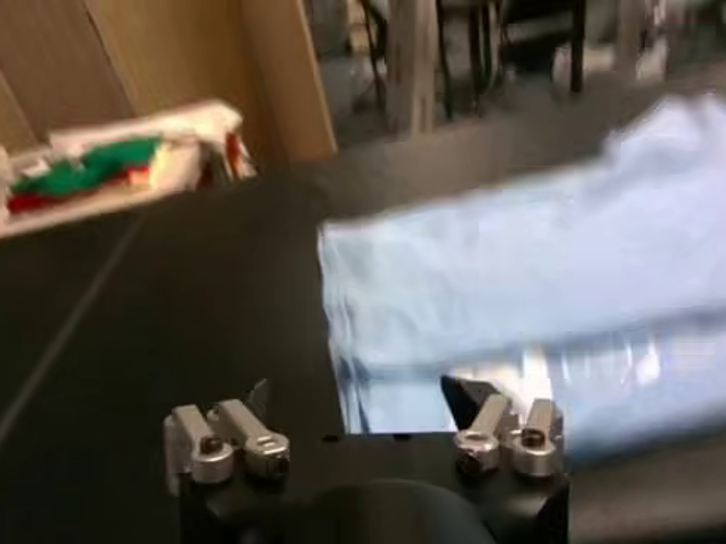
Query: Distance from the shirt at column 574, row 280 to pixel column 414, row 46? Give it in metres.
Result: About 2.32 m.
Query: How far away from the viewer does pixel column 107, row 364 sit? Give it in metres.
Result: About 0.40 m.
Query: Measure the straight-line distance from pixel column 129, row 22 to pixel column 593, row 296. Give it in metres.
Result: About 1.74 m.
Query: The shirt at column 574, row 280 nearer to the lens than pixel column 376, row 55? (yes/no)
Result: Yes.
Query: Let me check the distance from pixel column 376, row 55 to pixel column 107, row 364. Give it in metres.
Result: About 3.82 m.
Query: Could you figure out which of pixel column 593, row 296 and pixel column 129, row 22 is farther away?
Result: Pixel column 129, row 22.
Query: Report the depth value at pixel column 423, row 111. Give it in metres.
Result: About 2.61 m.
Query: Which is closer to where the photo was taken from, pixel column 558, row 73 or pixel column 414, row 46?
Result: Pixel column 414, row 46.
